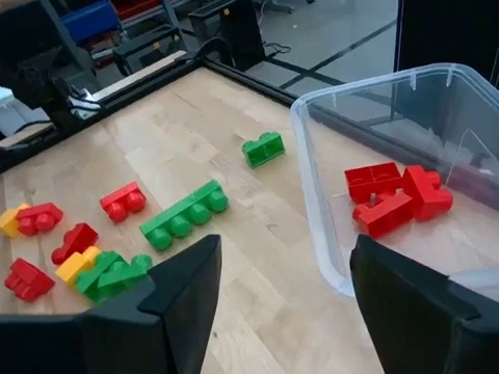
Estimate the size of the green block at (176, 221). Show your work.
True size ≈ 12.0 cm
Endpoints: (148, 240), (222, 192)
Apparent size = √((222 - 148)² + (240 - 192)²) = 88 px
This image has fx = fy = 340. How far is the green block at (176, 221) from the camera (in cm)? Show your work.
Depth = focal length × true size / apparent size = 340 × 12.0 / 88 = 46.4 cm
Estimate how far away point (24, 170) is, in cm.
72.8
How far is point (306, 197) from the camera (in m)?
0.264
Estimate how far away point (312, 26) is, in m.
3.193
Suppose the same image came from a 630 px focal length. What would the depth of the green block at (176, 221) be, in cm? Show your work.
Depth = focal length × true size / apparent size = 630 × 12.0 / 88 = 85.9 cm
